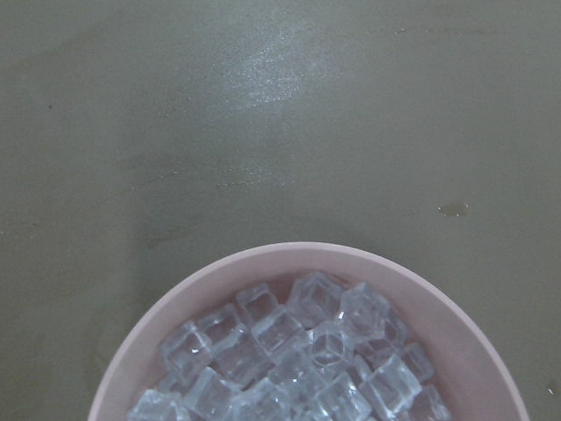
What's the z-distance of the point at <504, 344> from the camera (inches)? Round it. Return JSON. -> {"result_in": 11}
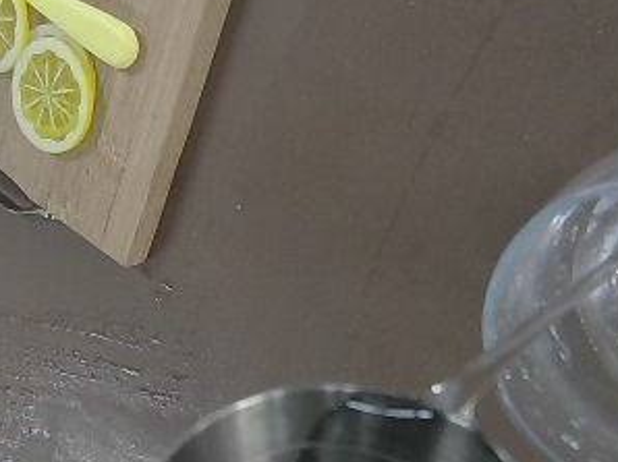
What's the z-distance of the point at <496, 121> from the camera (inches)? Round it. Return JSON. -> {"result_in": 16}
